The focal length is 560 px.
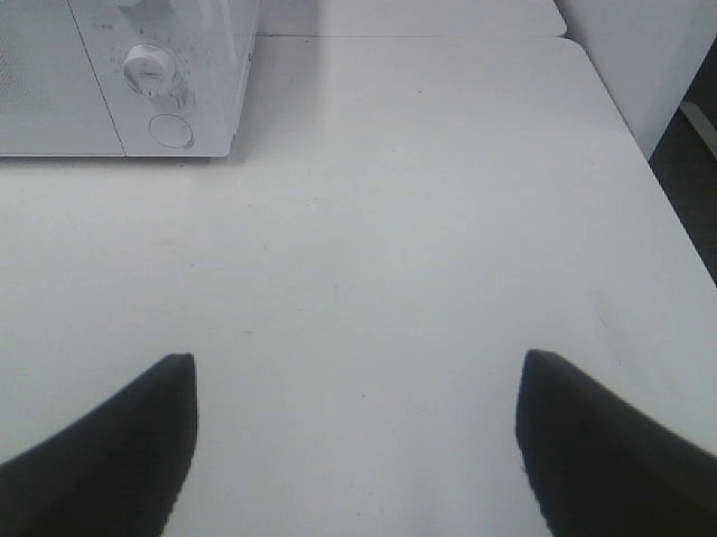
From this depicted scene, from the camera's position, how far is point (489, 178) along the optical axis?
527 millimetres

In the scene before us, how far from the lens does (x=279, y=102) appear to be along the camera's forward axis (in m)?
0.60

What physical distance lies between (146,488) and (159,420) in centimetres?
1.1

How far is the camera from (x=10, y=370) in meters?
0.39

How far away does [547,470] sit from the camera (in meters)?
0.11

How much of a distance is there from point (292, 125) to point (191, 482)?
0.35m

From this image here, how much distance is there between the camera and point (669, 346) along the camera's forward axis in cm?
41.2

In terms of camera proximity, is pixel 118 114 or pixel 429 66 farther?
pixel 429 66

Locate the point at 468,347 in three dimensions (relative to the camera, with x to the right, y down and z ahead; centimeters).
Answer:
(8.0, 7.3, 40.7)

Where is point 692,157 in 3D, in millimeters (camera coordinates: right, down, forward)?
(1062, -286, 1794)

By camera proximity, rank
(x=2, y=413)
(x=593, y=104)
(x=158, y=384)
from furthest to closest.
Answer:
(x=593, y=104)
(x=2, y=413)
(x=158, y=384)

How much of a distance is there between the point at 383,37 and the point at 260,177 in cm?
28.3

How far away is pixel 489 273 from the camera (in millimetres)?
452

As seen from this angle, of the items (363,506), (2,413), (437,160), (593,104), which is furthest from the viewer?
(593,104)

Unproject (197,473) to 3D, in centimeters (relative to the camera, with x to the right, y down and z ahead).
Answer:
(-9.9, 14.0, 34.7)

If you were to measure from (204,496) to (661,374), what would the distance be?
0.32m

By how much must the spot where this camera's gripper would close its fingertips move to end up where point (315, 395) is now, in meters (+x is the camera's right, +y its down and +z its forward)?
(-0.029, 0.070, 0.260)

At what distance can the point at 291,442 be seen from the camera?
14.17 inches

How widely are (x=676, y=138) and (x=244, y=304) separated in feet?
6.12

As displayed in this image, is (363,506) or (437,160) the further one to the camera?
(437,160)

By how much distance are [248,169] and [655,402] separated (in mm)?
382

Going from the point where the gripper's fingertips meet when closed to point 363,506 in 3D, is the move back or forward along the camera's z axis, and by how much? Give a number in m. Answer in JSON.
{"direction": "forward", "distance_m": 0.215}

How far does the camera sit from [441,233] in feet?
1.57

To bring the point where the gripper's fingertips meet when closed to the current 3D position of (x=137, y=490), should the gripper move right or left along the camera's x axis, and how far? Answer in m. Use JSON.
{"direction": "left", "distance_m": 0.035}

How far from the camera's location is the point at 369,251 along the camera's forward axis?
1.524ft

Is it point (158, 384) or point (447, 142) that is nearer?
point (158, 384)

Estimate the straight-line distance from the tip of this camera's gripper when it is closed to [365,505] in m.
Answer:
0.25
